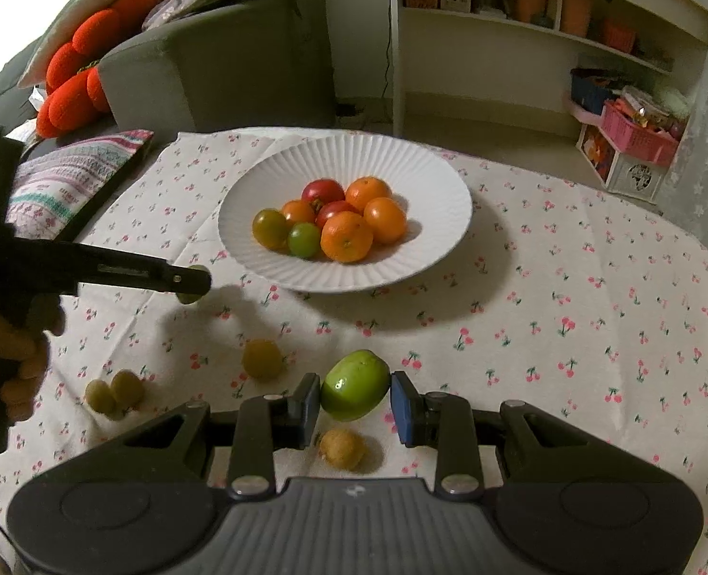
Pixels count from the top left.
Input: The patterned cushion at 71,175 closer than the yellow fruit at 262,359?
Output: no
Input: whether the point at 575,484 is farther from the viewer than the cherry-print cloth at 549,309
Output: no
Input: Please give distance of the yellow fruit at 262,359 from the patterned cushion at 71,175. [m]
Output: That's roughly 0.431 m.
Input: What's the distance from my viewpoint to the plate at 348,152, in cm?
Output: I'd say 34.9 cm.
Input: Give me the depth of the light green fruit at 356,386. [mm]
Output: It's roughly 131 mm from the lens.
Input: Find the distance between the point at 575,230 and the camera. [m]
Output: Looks like 0.306 m.
